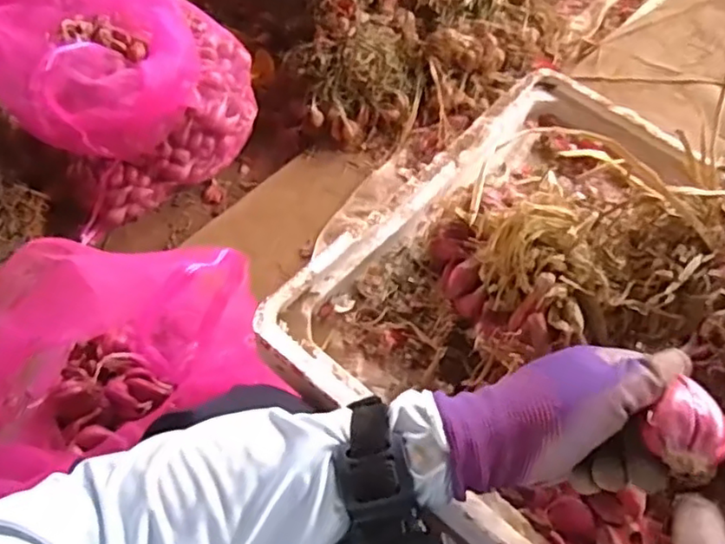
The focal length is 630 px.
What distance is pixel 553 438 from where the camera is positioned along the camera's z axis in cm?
31.0

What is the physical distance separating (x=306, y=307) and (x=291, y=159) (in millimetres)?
700

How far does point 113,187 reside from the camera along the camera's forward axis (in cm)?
101.5

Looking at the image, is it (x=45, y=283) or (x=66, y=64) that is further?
(x=66, y=64)

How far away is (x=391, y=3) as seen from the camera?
124.8cm

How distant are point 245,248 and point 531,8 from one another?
2.385 ft

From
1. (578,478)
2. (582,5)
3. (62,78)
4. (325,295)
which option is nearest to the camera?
(578,478)

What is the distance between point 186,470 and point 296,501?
57 mm

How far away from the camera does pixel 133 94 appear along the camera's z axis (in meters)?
0.885

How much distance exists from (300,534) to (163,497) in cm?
7.0

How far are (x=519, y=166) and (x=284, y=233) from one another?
59.0 centimetres

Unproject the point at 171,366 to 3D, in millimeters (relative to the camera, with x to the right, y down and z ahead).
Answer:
(-206, 103, 669)

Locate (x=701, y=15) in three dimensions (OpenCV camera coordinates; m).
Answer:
(0.673, -0.509, 1.279)

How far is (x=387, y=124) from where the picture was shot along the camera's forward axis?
113.2 centimetres

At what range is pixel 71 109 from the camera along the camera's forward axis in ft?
2.989

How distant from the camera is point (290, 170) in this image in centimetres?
110.2

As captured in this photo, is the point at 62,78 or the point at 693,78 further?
the point at 693,78

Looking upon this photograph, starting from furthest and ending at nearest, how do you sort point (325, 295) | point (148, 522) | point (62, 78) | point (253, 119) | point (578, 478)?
point (253, 119)
point (62, 78)
point (325, 295)
point (578, 478)
point (148, 522)

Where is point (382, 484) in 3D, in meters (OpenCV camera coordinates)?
(0.010, 0.106, 0.308)

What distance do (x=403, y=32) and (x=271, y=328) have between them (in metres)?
0.895

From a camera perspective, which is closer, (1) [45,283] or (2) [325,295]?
(2) [325,295]

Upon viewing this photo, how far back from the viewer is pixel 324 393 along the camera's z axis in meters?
0.437

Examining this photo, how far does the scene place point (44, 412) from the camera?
0.653 metres
